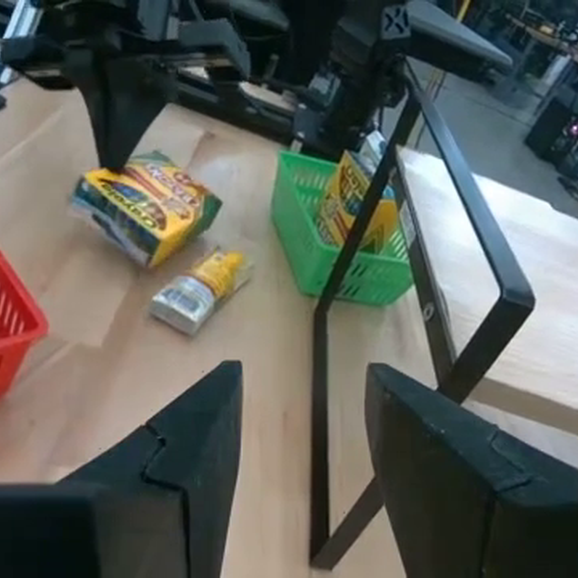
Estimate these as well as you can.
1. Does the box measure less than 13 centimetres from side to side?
Yes.
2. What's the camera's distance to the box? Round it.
Roughly 37 centimetres.
